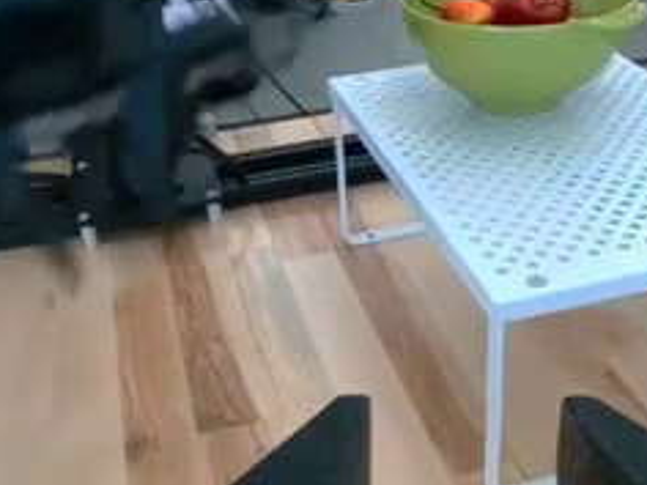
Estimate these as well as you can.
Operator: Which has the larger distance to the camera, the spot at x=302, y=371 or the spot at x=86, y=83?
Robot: the spot at x=302, y=371
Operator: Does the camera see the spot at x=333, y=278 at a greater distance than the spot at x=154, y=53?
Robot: yep
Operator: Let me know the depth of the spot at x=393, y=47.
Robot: 361.7 cm
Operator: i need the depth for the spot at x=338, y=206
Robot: 78.2 cm
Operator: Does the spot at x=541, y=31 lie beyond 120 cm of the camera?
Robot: nope
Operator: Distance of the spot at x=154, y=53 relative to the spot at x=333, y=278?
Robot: 31.1 cm
